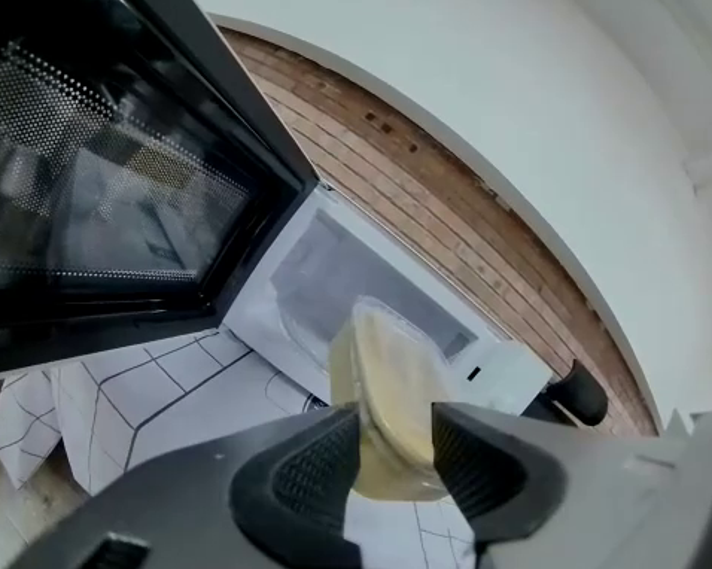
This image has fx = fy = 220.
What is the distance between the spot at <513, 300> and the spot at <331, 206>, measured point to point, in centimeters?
The straight-line distance between the spot at <513, 300> and the spot at <331, 206> is 75.4 cm.
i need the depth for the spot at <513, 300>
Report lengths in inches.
The estimated depth of the spot at <513, 300> from the camera is 27.6 in.
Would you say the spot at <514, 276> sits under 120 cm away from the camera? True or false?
true
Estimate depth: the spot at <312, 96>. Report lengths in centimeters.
The estimated depth of the spot at <312, 96> from the camera is 70.9 cm.
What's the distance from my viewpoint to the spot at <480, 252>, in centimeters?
The camera sees the spot at <480, 252> at a depth of 70.1 cm.
